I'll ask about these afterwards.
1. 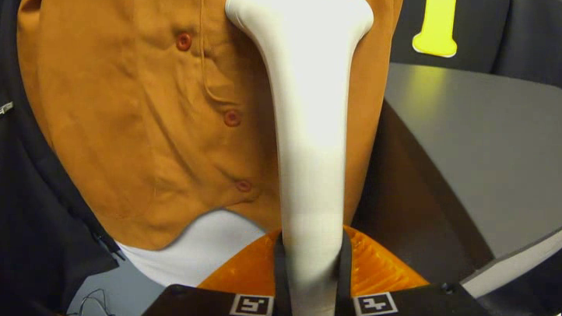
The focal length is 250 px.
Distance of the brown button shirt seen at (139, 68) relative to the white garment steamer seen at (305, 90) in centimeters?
16.1
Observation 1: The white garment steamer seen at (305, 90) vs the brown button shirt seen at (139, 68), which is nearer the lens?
white garment steamer
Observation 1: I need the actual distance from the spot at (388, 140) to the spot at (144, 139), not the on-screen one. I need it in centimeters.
22.0
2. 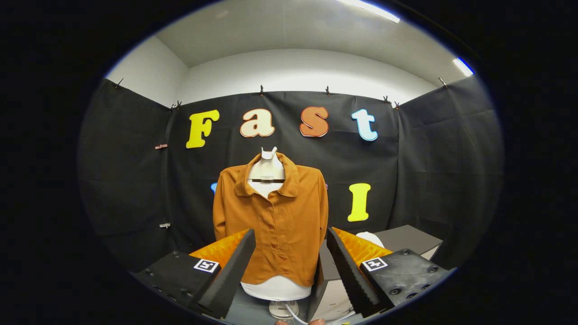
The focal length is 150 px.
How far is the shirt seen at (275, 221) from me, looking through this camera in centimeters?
49.0
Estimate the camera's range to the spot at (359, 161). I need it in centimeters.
94.0
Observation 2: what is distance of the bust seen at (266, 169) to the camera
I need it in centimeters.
53.3
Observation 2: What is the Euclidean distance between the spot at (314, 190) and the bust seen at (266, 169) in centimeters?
19.4
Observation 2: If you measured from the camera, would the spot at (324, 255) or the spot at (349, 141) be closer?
spot at (324, 255)
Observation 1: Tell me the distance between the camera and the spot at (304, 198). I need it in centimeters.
11.8
